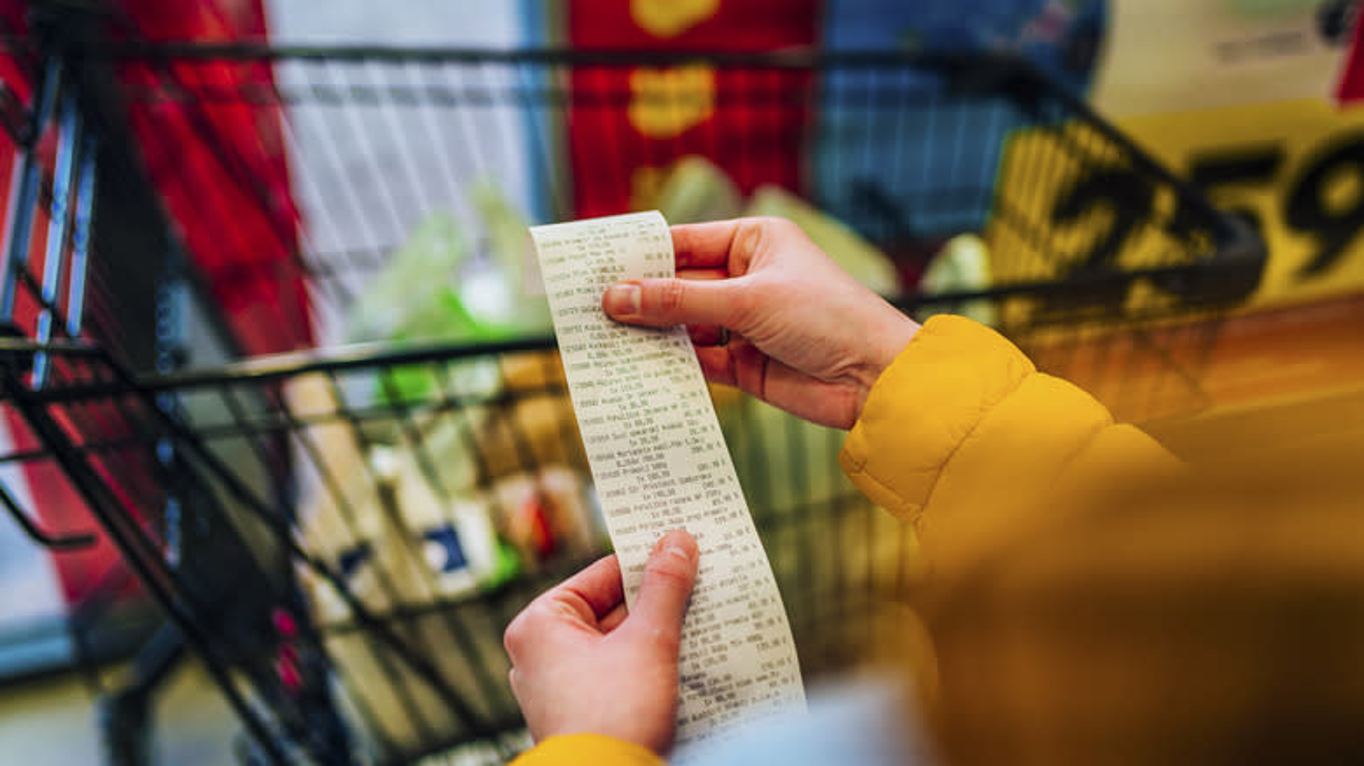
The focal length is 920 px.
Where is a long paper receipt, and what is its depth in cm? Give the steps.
Location: (667, 474)
Endpoints: (577, 222), (751, 721)
Size in pixels = √((751 - 577)² + (721 - 222)²) = 528 px
Physical size ≈ 27.0 cm
Depth = focal length · physical size / size in pixels = 920 · 27.0 / 528 = 47.0 cm
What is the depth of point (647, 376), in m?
0.493
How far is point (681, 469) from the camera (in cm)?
47.6
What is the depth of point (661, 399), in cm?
48.8
